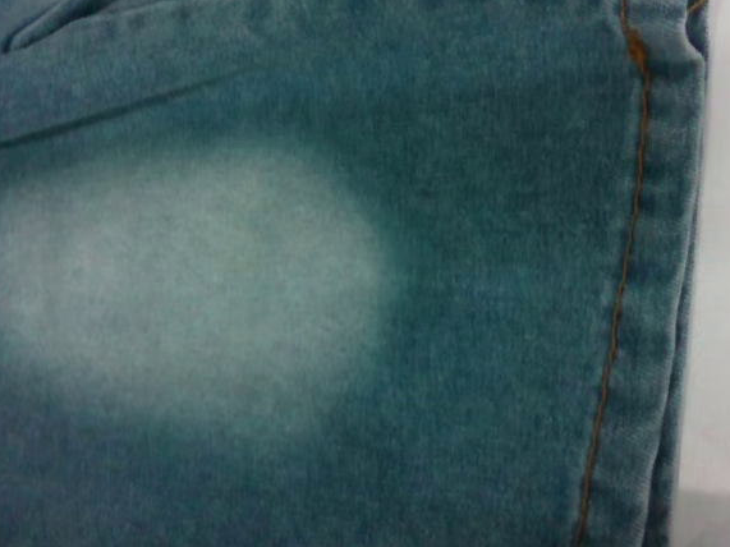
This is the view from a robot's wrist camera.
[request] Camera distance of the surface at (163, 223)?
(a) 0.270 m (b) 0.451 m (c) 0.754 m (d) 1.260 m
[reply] (a)
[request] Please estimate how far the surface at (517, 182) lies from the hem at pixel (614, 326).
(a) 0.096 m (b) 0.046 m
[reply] (b)
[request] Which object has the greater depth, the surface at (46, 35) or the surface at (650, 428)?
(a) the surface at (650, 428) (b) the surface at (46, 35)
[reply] (b)
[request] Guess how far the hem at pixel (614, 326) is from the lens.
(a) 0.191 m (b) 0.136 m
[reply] (a)
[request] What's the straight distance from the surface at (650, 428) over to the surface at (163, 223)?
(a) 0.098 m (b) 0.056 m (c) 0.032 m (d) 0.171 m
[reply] (d)
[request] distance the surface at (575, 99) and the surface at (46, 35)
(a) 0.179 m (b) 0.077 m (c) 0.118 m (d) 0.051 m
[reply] (a)
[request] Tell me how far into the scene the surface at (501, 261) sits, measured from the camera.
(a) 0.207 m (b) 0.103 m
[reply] (a)
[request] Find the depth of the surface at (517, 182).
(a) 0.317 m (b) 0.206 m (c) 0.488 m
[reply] (b)
